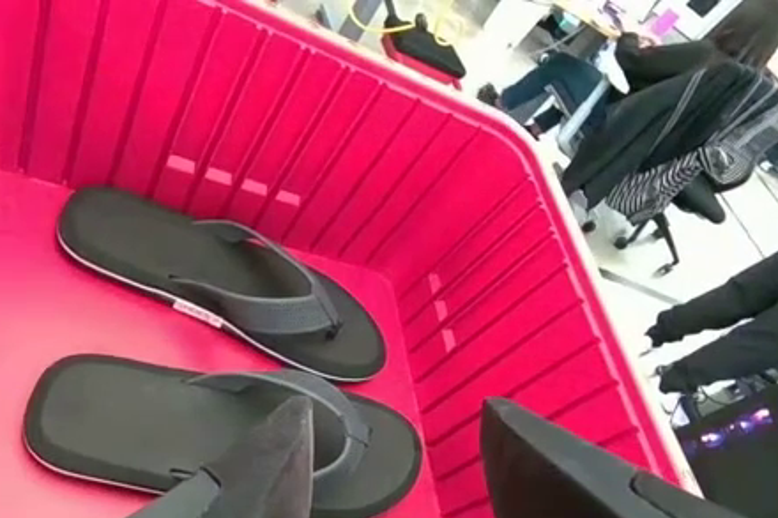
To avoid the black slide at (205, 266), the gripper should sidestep right.
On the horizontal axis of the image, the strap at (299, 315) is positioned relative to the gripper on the left.
